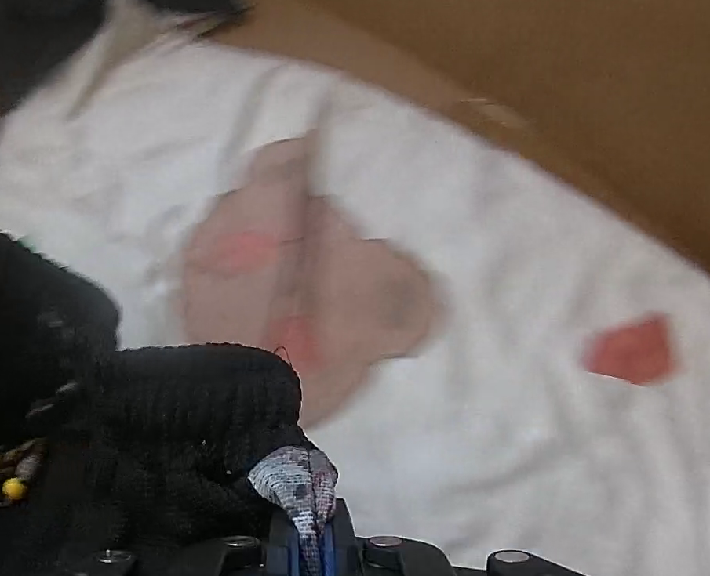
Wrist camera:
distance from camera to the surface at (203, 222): 395 mm.
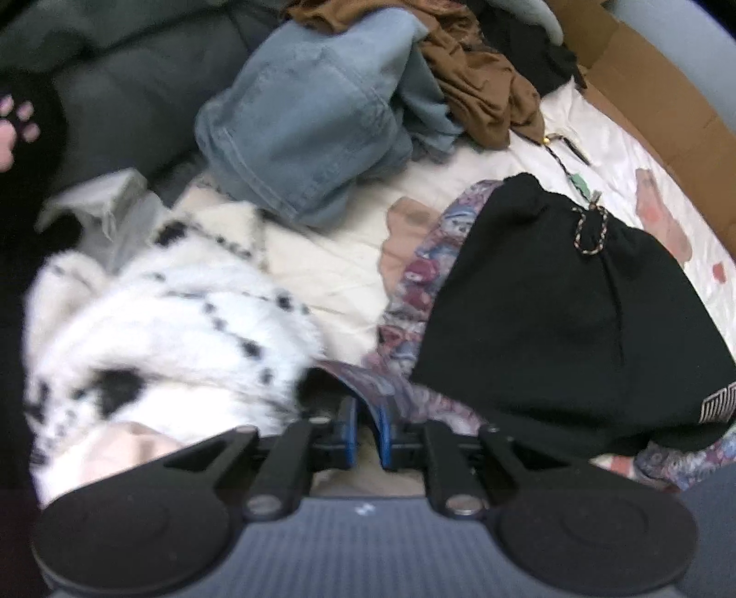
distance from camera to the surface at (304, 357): 235 mm.
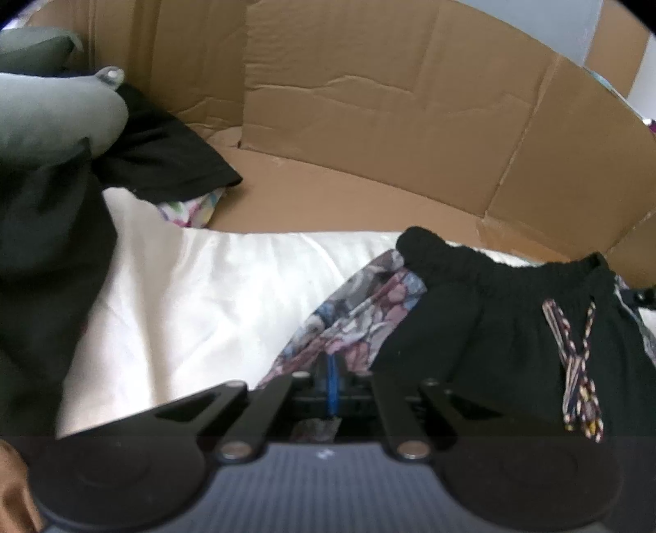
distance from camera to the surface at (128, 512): 34 mm.
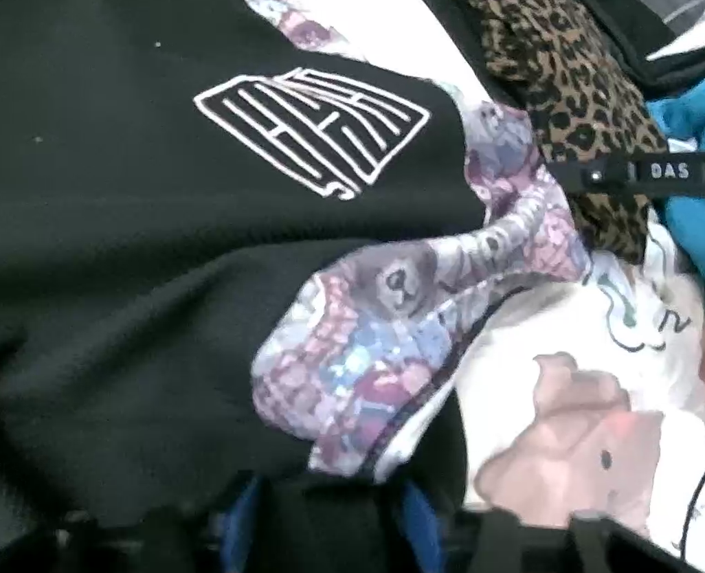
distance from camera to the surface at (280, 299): 148 mm.
